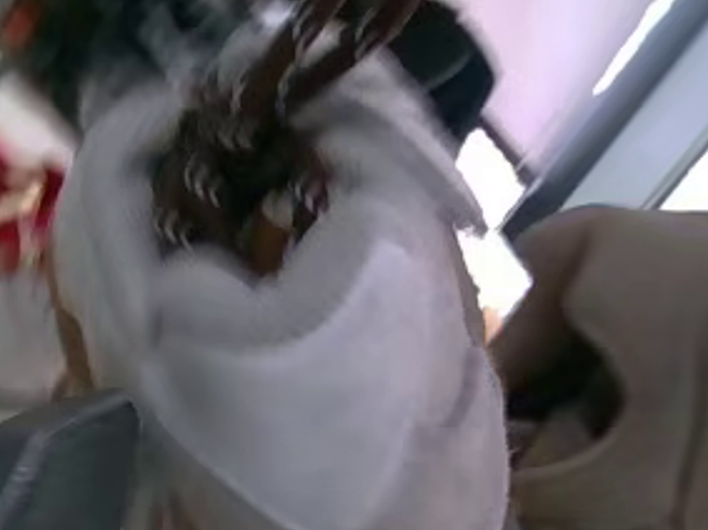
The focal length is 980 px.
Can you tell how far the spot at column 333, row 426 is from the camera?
108 millimetres
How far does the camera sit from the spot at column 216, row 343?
106 millimetres
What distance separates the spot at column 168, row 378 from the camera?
105 millimetres
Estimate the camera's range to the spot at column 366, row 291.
112 millimetres
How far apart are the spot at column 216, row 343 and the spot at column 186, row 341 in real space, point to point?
3 millimetres
